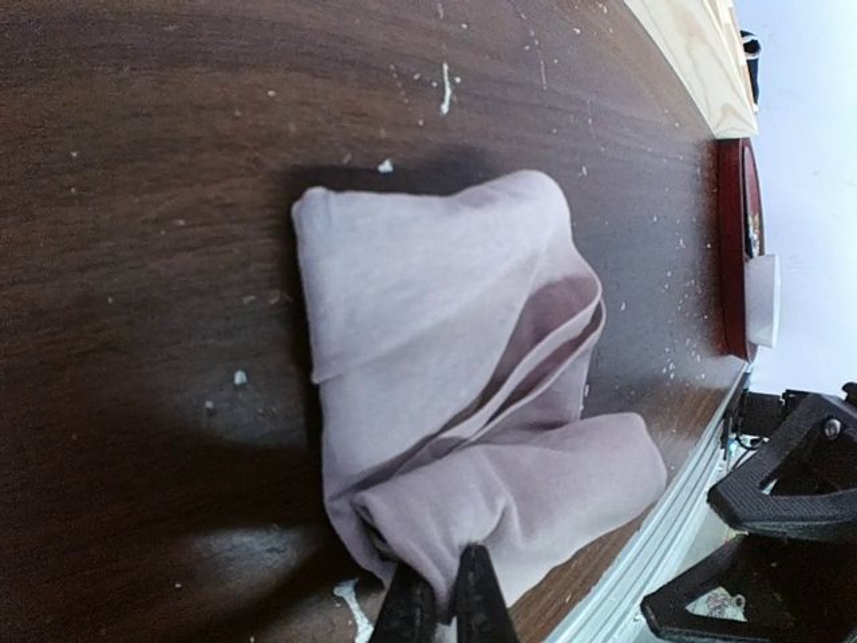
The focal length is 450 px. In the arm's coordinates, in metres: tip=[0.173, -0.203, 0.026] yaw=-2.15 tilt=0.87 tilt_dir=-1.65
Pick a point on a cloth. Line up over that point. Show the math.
Cloth: at (457, 307)
Where the gripper would land: (387, 534)
Error right in the picture ~ 0.013 m
Error up in the picture ~ 0.059 m
Picture right, in the arm's axes = (cos(yaw), sin(yaw)) = (cos(-2.15), sin(-2.15)) = (-0.547, -0.837)
Picture up, in the arm's axes = (-sin(yaw), cos(yaw)) = (0.837, -0.547)
Move = error right * picture right + error up * picture up = 0.013 * (-0.547, -0.837) + 0.059 * (0.837, -0.547) = (0.042, -0.043) m
Target = tip + move = (0.173, -0.203) + (0.042, -0.043) = (0.215, -0.246) m
Distance to move = sqrt(0.042**2 + (-0.043)**2) = 0.060 m
Already lined up (within 0.02 m)? 0.060 >= 0.02, so no
